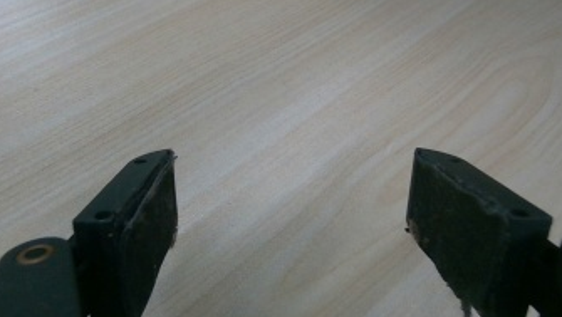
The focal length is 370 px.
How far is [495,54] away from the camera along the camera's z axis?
0.603 ft

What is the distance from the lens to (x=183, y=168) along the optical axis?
0.13 meters

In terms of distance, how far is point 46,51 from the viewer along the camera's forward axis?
14.8 centimetres

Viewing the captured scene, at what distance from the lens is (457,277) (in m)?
0.08

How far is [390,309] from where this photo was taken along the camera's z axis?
122 mm

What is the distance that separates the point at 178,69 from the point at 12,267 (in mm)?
110

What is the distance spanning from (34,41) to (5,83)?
2.4 centimetres

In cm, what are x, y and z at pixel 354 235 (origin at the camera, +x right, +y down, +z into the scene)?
(2.6, 2.7, 13.1)

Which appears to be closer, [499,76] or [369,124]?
[369,124]

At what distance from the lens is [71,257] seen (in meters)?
0.06

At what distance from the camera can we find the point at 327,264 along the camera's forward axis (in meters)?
0.12

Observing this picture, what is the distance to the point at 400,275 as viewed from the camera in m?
0.13

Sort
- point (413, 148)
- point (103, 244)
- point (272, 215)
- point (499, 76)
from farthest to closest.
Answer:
point (499, 76) → point (413, 148) → point (272, 215) → point (103, 244)

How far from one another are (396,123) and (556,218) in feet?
0.23

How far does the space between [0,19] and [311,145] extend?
14.7 cm

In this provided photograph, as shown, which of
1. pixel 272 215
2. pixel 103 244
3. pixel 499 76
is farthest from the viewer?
pixel 499 76

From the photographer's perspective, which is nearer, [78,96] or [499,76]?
[78,96]

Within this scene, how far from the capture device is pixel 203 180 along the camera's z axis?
13.2 cm

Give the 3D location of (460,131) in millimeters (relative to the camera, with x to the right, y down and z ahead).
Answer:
(77, -12, 159)

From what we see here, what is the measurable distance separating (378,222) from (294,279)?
3.8cm

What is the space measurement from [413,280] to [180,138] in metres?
0.10

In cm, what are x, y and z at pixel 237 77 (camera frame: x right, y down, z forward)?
(-1.9, -3.5, 15.5)

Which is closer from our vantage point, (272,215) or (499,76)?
(272,215)
